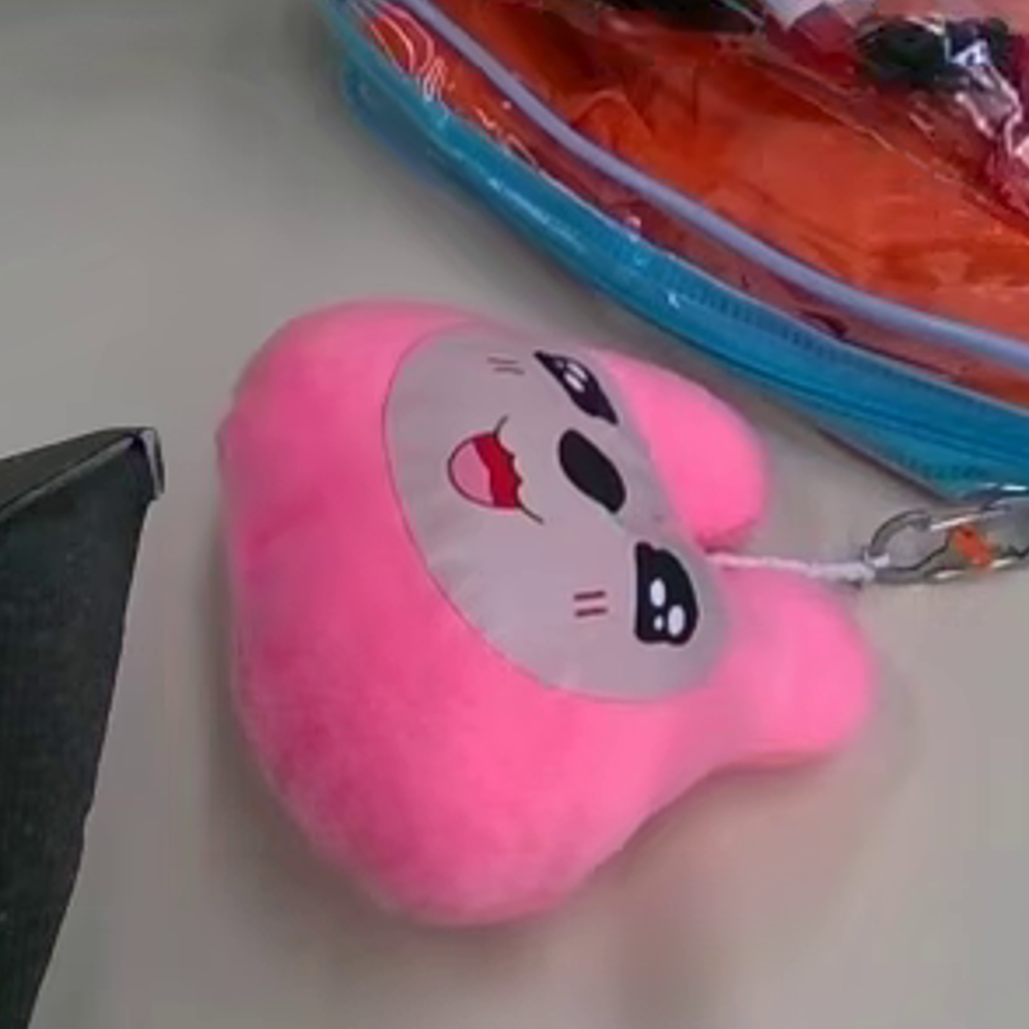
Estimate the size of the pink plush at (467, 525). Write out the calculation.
Real span ≈ 8.4 cm
Endpoints: (351, 306), (631, 834)
Span in pixels = sqrt((631 - 351)^2 + (834 - 306)^2) = 598 px
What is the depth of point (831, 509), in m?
0.244
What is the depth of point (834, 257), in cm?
25.9
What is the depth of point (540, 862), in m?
0.168
